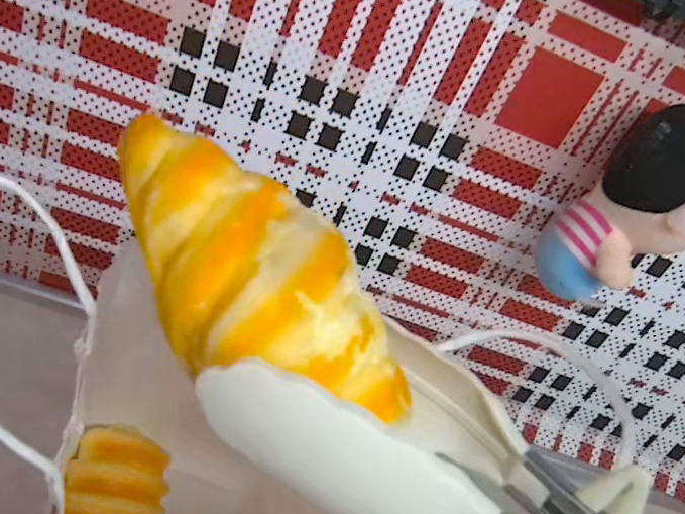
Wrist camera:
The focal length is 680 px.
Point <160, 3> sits 56.3 centimetres from the camera.
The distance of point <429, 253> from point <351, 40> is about 22.2 centimetres.
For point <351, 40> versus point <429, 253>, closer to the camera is point <351, 40>.
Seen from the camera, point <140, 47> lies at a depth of 58.2 centimetres.
